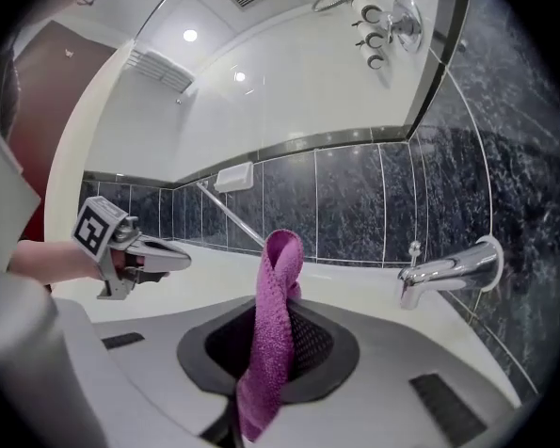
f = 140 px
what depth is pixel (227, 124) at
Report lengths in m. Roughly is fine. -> 0.69
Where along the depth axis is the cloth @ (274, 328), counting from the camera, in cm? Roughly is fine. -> 7
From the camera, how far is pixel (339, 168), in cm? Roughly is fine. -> 46
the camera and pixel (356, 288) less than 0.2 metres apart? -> no
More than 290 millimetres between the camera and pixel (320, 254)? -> yes
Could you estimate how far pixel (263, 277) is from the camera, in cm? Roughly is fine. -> 9
